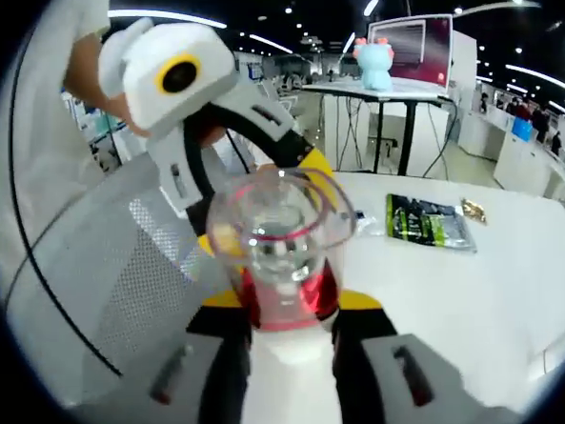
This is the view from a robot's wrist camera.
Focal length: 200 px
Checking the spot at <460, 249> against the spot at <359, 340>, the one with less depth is the spot at <359, 340>.
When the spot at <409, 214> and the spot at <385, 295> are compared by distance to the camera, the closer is the spot at <385, 295>.
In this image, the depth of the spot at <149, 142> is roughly 4in.
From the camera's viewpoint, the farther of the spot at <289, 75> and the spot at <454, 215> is the spot at <289, 75>.
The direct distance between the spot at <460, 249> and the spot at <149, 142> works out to 15in.
